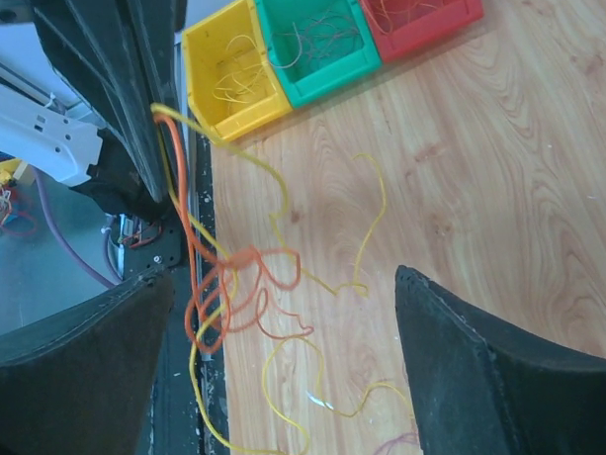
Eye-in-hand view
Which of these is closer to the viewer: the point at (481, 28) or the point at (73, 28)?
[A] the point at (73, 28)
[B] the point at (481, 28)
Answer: [A]
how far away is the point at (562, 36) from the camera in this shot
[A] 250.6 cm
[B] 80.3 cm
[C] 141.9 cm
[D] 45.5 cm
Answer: [D]
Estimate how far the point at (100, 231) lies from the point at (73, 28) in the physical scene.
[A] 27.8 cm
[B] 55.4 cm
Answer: [B]
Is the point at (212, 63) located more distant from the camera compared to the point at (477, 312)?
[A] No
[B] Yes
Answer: [B]
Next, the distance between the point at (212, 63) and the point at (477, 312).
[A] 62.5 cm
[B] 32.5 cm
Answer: [A]
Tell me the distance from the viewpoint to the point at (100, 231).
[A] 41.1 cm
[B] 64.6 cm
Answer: [B]
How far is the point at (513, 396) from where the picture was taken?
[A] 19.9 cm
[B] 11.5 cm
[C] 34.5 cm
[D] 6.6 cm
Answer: [D]
